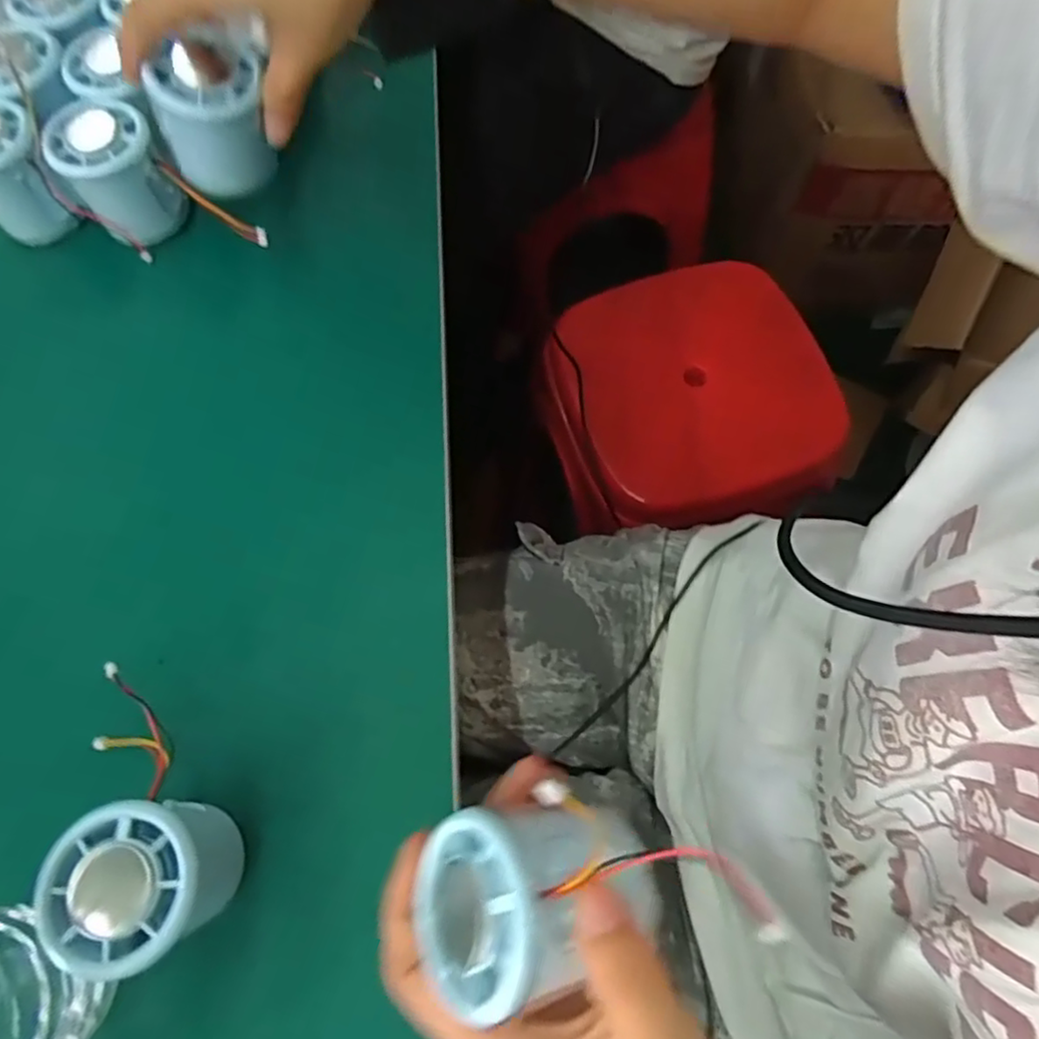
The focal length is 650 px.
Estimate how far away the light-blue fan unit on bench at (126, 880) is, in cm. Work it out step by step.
Edge pixels: (33, 890), (237, 890)
True size ≈ 8.1 cm
Size in the image = 237 - 33 = 204 px
Depth = focal length · true size / size in the image = 650 · 8.1 / 204 = 25.8 cm
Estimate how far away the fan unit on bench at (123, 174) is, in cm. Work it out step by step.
Edge pixels: (77, 100), (153, 248)
True size ≈ 9.9 cm
Size in the image = √((153 - 77)² + (248 - 100)²) = 166 px
Depth = focal length · true size / size in the image = 650 · 9.9 / 166 = 38.8 cm
